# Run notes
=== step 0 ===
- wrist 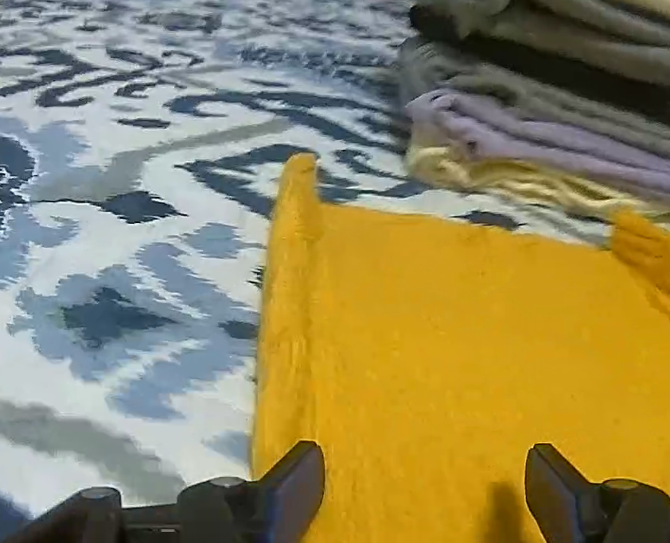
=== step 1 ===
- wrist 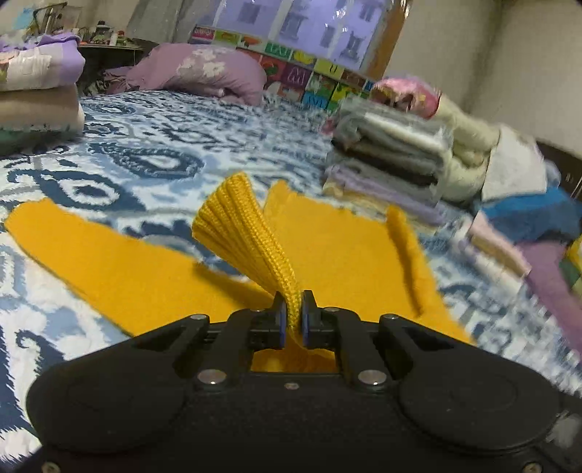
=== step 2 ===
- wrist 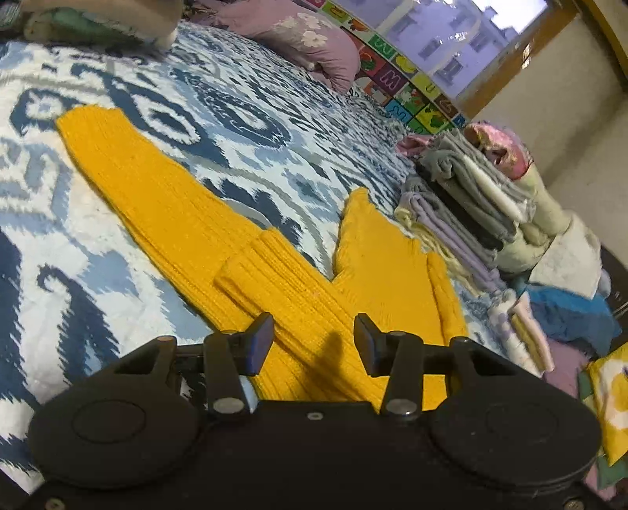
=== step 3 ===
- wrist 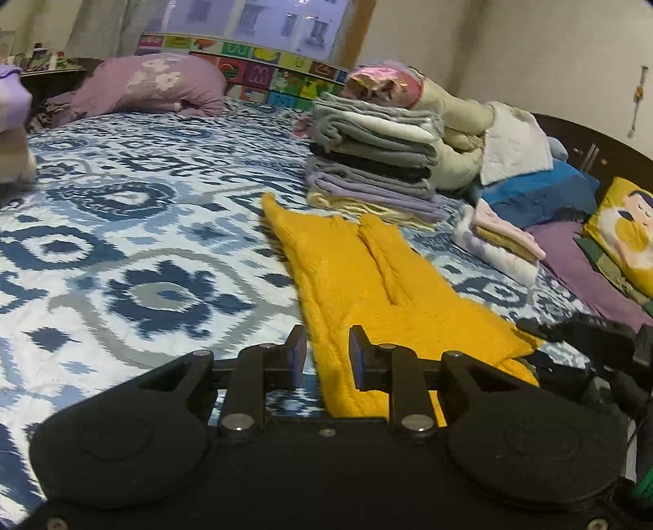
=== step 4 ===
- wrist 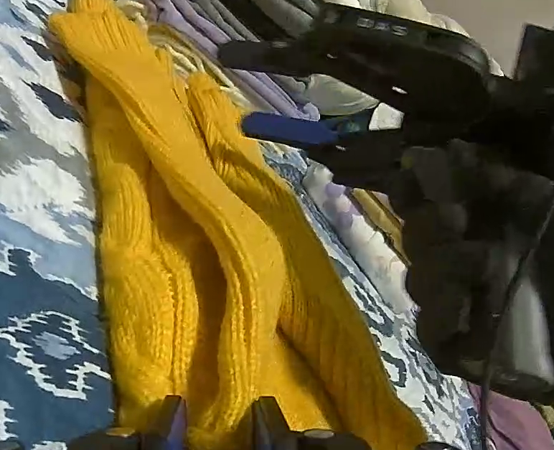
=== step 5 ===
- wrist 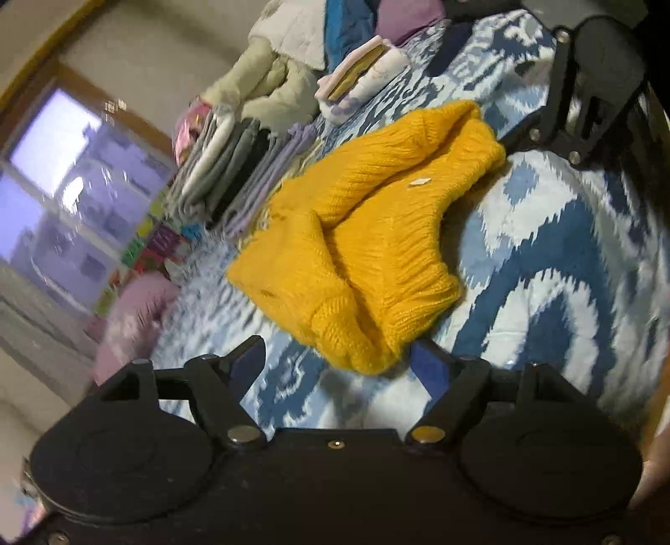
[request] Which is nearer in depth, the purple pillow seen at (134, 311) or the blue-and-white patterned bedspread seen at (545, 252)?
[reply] The blue-and-white patterned bedspread.
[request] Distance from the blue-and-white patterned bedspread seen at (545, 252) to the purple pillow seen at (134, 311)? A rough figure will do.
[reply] 141 centimetres.
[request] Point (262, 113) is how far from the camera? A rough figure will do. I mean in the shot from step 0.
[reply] 39 centimetres.
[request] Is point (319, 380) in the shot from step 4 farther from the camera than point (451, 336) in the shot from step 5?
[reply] Yes.
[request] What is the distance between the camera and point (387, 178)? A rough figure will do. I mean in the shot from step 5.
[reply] 19 centimetres.
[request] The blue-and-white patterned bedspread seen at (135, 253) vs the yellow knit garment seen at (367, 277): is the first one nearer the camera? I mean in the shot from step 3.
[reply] Yes.
